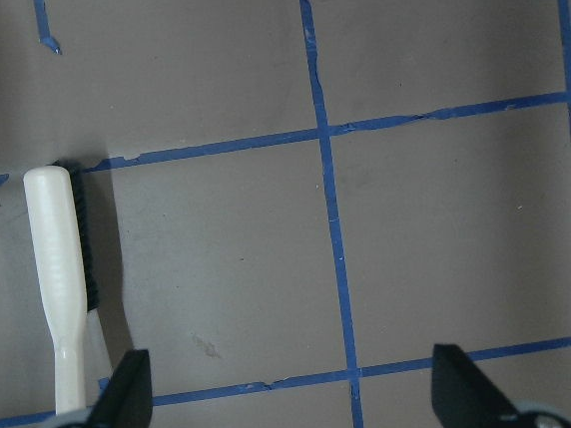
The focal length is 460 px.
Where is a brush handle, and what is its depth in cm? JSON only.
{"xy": [48, 188], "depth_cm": 39.0}
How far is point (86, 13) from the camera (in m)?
0.43
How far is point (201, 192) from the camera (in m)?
0.44
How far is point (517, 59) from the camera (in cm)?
43.2
